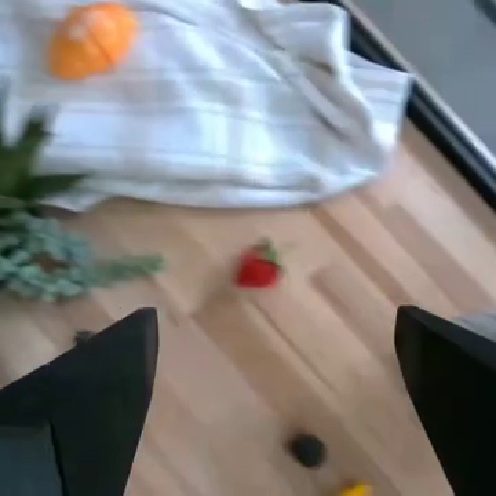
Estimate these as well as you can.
Operator: The strawberry at (261, 267): how far in front of the fingers, along the direction the hand points (cm)? Use a full sentence.
Robot: Ignoring sideways offset, the strawberry at (261, 267) is ahead of the fingertips along the gripper's axis by 21.9 centimetres.
Operator: aligned with the strawberry at (261, 267) within 3.4 centimetres?
Robot: no
